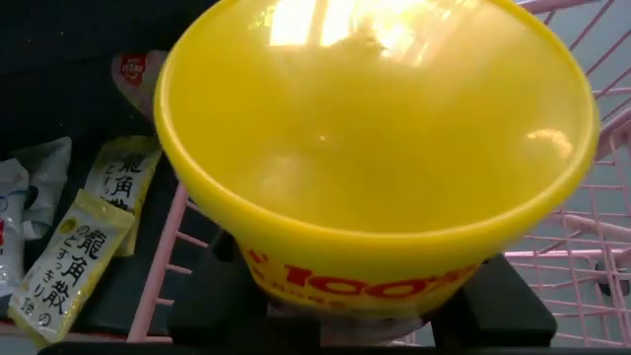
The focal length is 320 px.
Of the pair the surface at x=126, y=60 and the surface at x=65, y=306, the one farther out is the surface at x=65, y=306.
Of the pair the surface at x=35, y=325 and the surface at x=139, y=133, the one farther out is the surface at x=139, y=133.
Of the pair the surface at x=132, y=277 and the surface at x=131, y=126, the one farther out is the surface at x=131, y=126.
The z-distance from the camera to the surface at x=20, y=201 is 505 millimetres.
